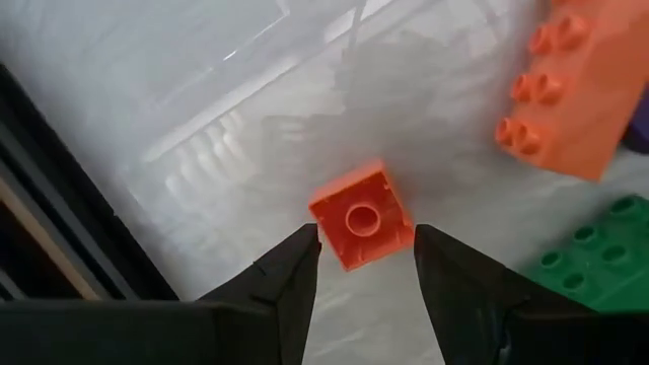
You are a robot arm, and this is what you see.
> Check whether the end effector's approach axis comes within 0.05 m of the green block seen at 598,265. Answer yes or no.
no
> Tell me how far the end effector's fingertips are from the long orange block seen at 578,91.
About 0.081 m.
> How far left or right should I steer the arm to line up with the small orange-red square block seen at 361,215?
Around 0.003 m to the right.
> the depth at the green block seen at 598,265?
0.119 m or so.
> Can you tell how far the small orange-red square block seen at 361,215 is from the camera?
It's roughly 0.126 m from the lens.
